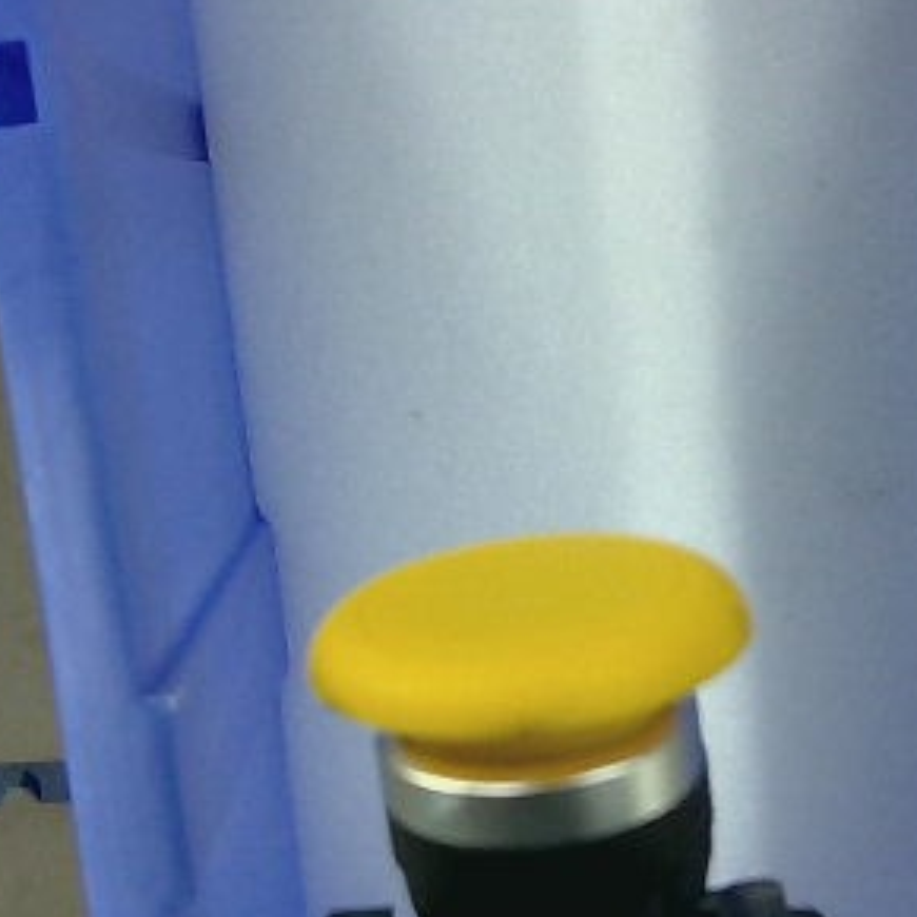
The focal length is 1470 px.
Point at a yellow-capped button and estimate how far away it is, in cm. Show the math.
Position in the image: (545, 646)
Endpoints: (315, 678), (748, 624)
Size in pixels = sqrt((748 - 315)^2 + (678 - 624)^2) = 436 px
Physical size: about 4.4 cm
Distance = focal length * physical size / size in pixels = 1470 * 4.4 / 436 = 14.8 cm
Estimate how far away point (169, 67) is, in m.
0.254
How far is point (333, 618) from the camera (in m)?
0.152
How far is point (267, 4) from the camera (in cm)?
28.3
